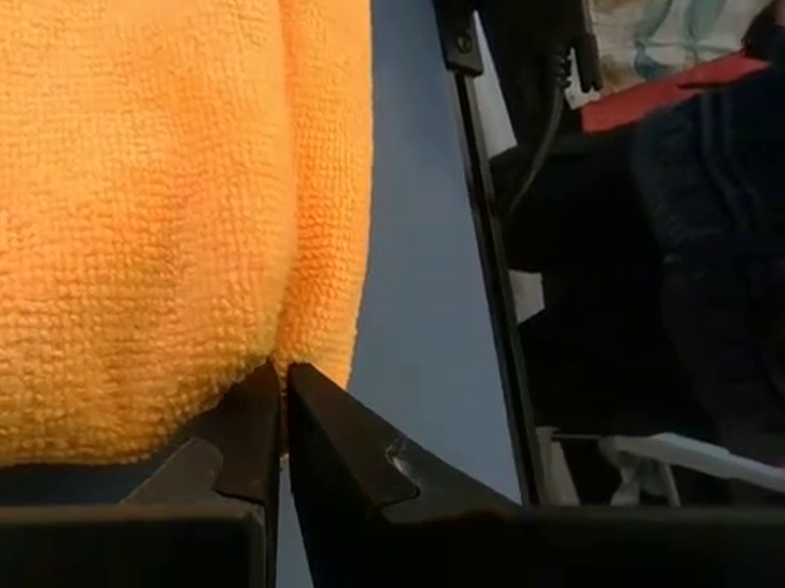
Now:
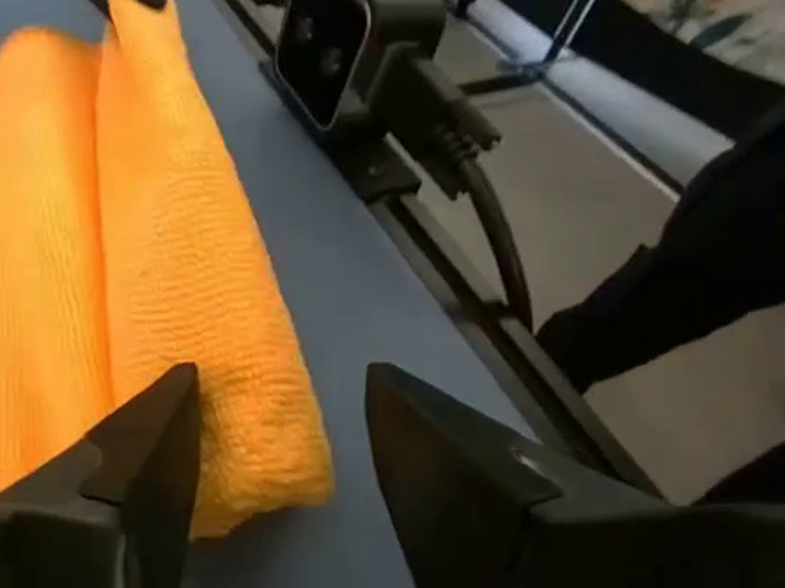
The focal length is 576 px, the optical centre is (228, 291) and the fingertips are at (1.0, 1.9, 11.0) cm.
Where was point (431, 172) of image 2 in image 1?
[499, 68]
